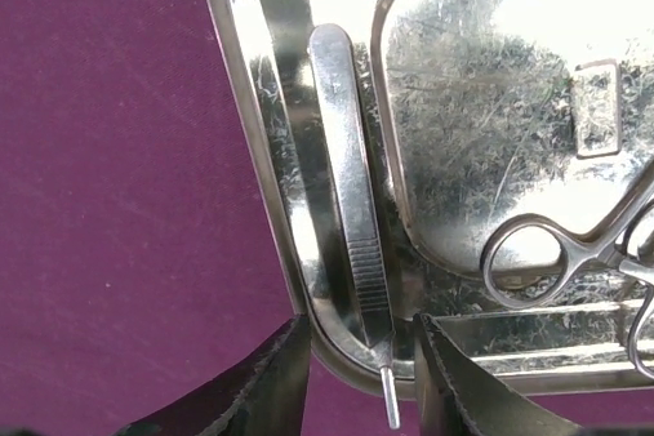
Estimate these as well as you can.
> How close are the fingertips to the tray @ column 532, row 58, distance-wise (inches)?
~3.4 inches
> Am I, at my fingertips, closer than 1.5 inches to the thin silver instrument @ column 328, row 47?
no
